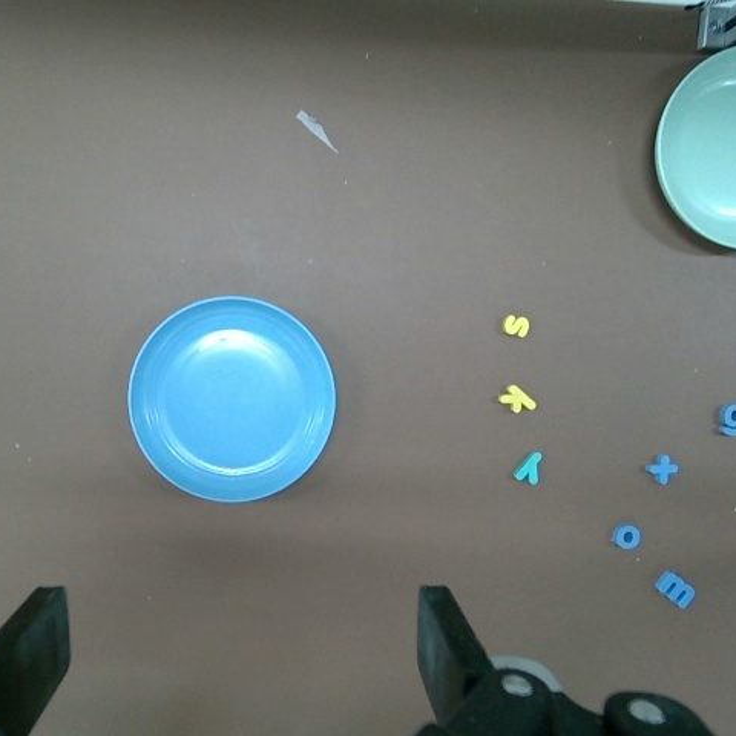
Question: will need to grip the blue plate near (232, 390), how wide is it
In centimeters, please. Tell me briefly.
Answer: Close to 19.6 cm.

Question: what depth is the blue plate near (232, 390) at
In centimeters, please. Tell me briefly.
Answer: Its depth is about 58.6 cm.

